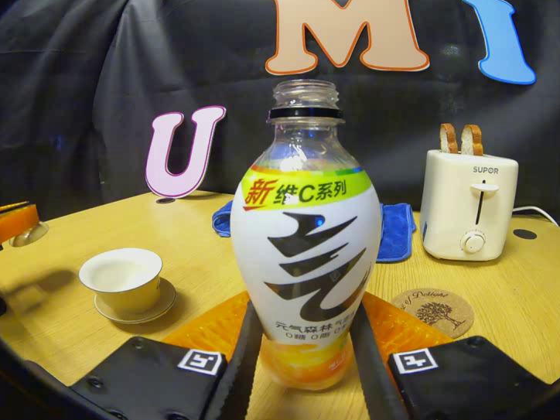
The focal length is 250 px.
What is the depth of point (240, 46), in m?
0.659
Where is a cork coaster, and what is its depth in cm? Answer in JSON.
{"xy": [437, 306], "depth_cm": 24.6}
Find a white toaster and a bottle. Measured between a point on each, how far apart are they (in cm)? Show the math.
White toaster: at (468, 188), depth: about 32.8 cm
Bottle: at (306, 207), depth: about 8.7 cm
Difference across the image: about 24.6 cm
Depth difference = 32.8 - 8.7 = 24.1 cm
Distance = sqrt(difference across the image^2 + depth difference^2) = sqrt(24.6^2 + 24.1^2) = 34.4 cm
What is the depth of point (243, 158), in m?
0.774
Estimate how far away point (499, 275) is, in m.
0.292
